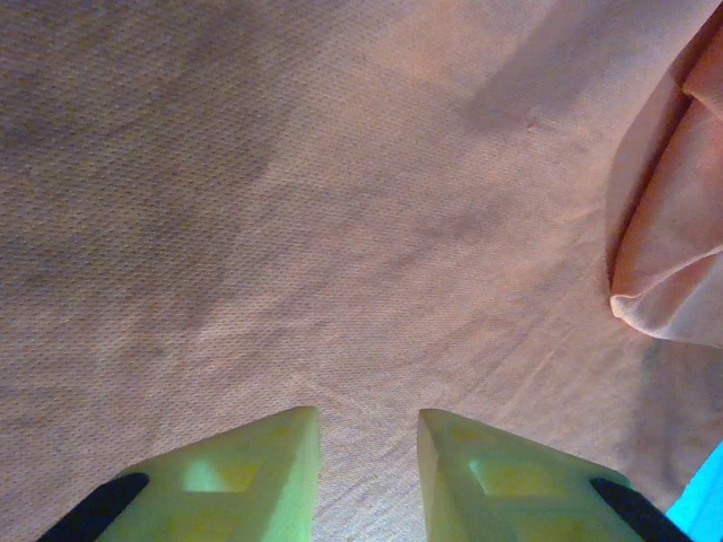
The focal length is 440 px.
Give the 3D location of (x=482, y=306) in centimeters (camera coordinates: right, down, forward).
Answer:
(4.7, 1.4, 17.0)

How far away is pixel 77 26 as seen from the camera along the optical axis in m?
0.08

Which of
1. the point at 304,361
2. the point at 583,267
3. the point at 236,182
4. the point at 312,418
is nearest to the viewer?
the point at 312,418

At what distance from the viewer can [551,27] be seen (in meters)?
0.14

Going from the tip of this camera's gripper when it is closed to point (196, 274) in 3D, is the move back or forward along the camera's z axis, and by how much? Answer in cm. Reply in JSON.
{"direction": "forward", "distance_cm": 1.8}

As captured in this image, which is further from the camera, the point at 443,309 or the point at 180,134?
the point at 443,309

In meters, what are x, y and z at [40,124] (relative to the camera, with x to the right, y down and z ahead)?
(-0.063, -0.029, 0.086)

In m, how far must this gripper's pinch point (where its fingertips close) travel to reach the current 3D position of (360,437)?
0.07

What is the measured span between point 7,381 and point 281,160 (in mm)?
81

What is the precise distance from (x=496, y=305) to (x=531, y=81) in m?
0.08

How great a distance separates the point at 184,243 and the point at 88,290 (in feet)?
0.08

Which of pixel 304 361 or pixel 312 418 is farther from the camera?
pixel 304 361

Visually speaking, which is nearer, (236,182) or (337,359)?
(236,182)

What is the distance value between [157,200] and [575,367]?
0.21 metres

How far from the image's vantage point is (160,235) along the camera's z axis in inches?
4.09

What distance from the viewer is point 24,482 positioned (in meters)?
0.11

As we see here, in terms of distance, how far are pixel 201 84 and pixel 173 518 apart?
8.5 cm

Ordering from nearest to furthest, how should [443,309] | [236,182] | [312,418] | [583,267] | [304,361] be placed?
1. [312,418]
2. [236,182]
3. [304,361]
4. [443,309]
5. [583,267]

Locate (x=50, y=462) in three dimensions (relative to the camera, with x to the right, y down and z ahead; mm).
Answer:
(-78, 48, 108)

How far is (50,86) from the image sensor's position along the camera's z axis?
0.09 m

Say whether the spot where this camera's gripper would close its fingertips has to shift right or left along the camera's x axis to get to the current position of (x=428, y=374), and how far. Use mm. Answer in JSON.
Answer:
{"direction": "right", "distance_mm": 24}

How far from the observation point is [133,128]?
0.09 metres

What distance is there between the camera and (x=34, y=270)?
9.3cm

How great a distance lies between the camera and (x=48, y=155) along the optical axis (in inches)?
3.45

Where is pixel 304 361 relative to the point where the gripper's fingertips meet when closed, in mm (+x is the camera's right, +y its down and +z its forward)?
(-19, -6, 44)

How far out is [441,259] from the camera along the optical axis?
0.15m

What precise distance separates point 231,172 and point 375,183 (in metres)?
0.04
